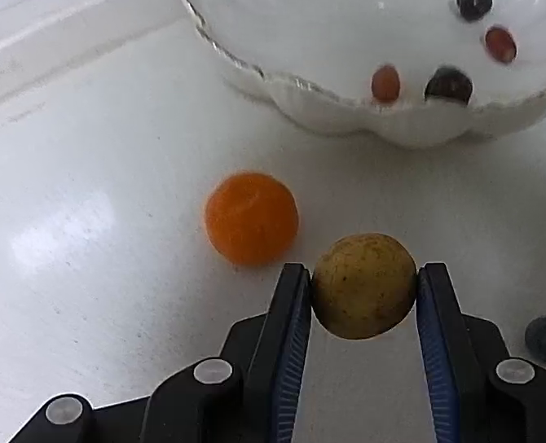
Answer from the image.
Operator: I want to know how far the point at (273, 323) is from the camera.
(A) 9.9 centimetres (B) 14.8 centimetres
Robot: A
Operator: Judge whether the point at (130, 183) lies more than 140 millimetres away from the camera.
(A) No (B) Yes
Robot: B
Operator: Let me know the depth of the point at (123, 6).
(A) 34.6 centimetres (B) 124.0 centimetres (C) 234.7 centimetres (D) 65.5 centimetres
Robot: A
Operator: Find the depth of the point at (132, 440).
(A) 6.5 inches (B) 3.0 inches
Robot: B
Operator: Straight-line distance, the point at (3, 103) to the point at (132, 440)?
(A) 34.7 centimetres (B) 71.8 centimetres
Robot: A
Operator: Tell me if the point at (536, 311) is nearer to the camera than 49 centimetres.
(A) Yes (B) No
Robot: A
